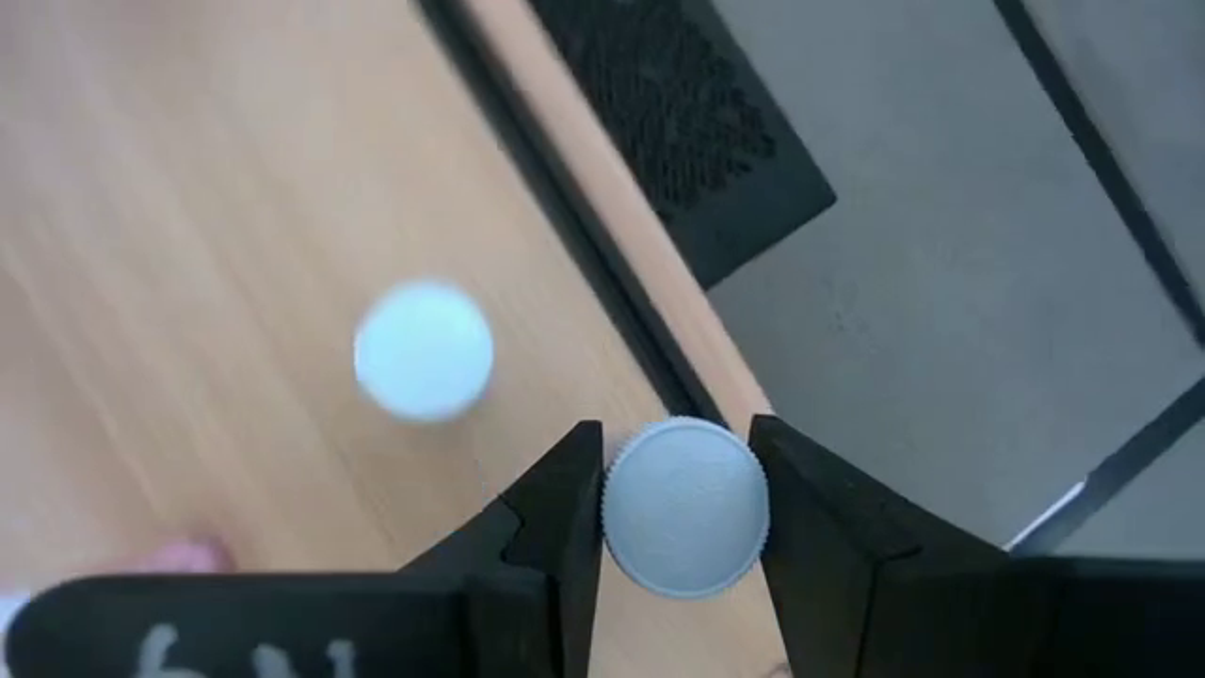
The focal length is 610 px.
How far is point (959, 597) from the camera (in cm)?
4.9
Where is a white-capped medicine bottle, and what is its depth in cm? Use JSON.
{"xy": [686, 507], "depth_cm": 9.1}
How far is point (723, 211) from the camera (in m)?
0.535
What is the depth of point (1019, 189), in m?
1.293
